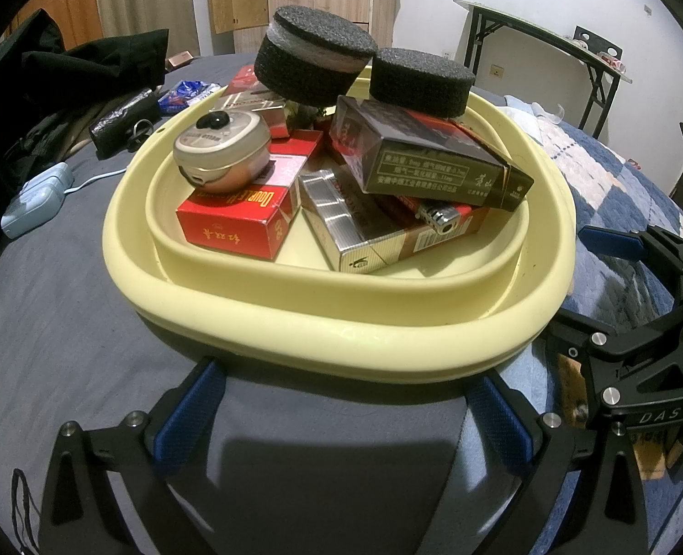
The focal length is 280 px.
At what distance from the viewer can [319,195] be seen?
12.1cm

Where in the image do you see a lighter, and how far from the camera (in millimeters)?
(442,216), 107 millimeters

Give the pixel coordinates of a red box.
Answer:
(236, 225)

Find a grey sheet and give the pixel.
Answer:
(63, 308)

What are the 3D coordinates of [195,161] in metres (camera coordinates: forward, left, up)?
(0.096, 0.058, 0.047)

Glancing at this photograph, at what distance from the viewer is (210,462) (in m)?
0.087

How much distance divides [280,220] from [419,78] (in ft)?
0.353

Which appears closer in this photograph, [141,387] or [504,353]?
[504,353]

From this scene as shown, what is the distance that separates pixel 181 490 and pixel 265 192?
13.6cm

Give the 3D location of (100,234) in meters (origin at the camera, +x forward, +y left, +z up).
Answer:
(0.142, 0.167, 0.030)

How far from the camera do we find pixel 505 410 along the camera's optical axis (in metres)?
0.076

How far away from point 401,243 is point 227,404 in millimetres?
99

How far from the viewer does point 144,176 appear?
122 millimetres

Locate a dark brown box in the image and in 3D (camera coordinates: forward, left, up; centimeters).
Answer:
(428, 161), at (9.1, -3.1, 4.1)

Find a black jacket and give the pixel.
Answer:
[95, 56]

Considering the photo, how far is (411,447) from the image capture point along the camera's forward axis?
0.093 meters

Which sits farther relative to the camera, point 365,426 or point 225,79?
point 225,79

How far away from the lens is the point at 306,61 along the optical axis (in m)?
0.114

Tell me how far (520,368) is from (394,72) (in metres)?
0.164

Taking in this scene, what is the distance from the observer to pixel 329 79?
12.6cm

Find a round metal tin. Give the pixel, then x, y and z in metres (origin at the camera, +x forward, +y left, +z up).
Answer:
(223, 155), at (0.097, 0.046, 0.048)

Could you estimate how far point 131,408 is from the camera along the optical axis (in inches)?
3.65

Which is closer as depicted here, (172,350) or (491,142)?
(172,350)
